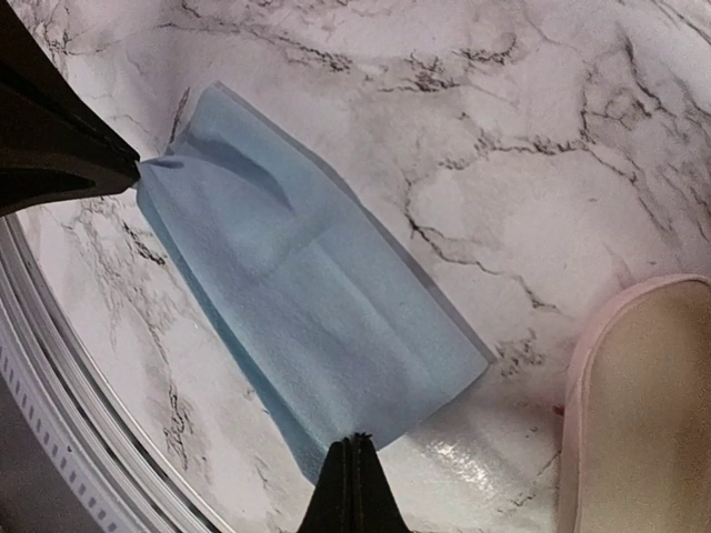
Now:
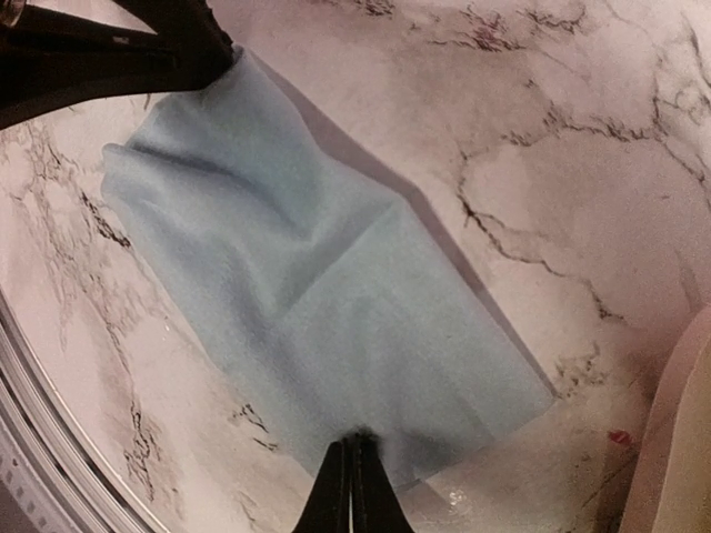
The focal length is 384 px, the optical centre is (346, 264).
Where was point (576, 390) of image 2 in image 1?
[516, 368]
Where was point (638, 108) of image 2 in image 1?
[565, 123]
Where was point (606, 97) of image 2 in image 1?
[533, 117]
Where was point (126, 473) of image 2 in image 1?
[165, 447]
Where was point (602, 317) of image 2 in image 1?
[535, 306]
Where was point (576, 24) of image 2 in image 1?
[506, 55]
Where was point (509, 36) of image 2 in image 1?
[445, 75]
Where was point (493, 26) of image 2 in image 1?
[432, 68]
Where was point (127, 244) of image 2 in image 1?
[162, 263]
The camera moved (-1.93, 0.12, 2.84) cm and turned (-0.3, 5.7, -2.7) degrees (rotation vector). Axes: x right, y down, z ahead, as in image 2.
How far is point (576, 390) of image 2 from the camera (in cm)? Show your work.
Match in image 1: (516, 368)
Lens distortion: too large to triangulate
Depth ~ 8.3 cm
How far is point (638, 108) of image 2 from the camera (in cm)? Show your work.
Match in image 1: (565, 123)
Lens distortion: too large to triangulate
Depth ~ 7.6 cm
